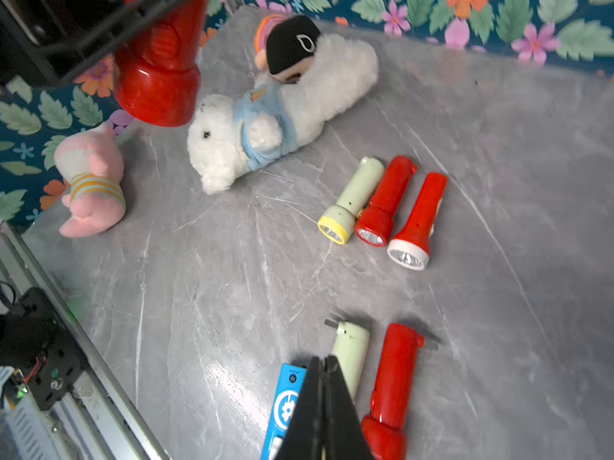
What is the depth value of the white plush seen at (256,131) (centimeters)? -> 31.2
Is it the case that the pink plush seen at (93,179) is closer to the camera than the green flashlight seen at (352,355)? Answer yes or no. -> no
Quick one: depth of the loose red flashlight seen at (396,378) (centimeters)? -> 25.4
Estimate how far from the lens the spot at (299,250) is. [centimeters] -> 37.2
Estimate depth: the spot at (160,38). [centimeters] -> 12.3
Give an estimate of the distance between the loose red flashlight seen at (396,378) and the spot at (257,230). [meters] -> 0.261
